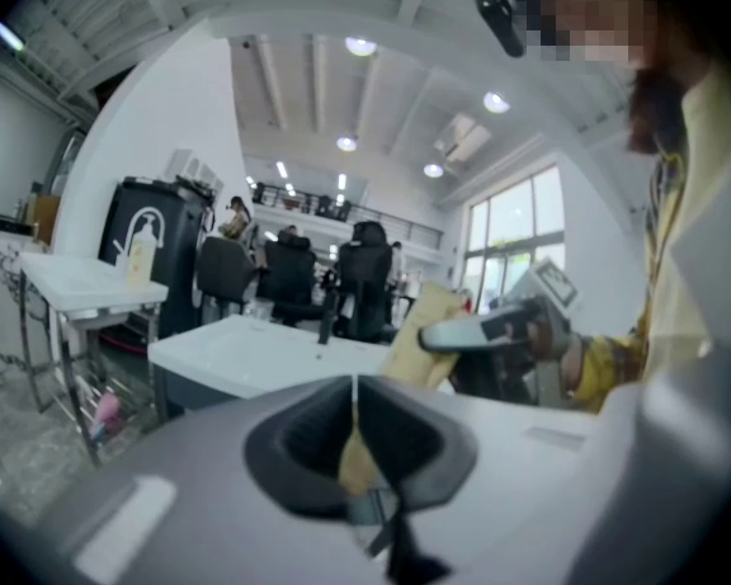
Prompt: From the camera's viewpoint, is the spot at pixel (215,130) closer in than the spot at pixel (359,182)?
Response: yes

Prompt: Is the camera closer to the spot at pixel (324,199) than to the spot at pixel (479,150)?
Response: no

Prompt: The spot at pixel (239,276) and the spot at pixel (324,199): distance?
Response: Taking depth into account, the spot at pixel (239,276) and the spot at pixel (324,199) are 5.64m apart.

